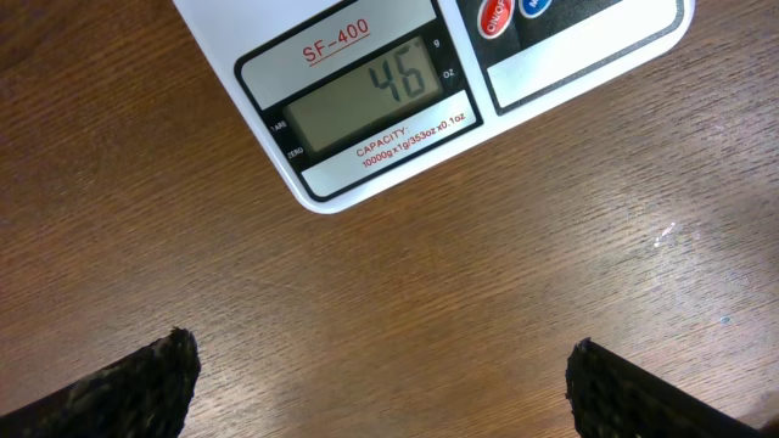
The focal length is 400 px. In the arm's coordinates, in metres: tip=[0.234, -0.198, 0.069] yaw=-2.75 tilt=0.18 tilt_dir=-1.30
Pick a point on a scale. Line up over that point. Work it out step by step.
Scale: pixel (374, 84)
Where the gripper would land: (385, 247)
Error right in the picture ~ -0.005 m
Error up in the picture ~ 0.066 m
Picture right, in the arm's axes = (cos(yaw), sin(yaw)) = (cos(-2.75), sin(-2.75)) = (-0.924, -0.382)
Picture up, in the arm's axes = (-sin(yaw), cos(yaw)) = (0.382, -0.924)
Move = error right * picture right + error up * picture up = -0.005 * (-0.924, -0.382) + 0.066 * (0.382, -0.924) = (0.030, -0.059) m
Goal = tip + move = (0.234, -0.198) + (0.030, -0.059) = (0.264, -0.257) m
Distance to move = sqrt(0.030**2 + (-0.059)**2) = 0.066 m
Lined up before the move (within 0.02 m)? 0.066 >= 0.02, so no
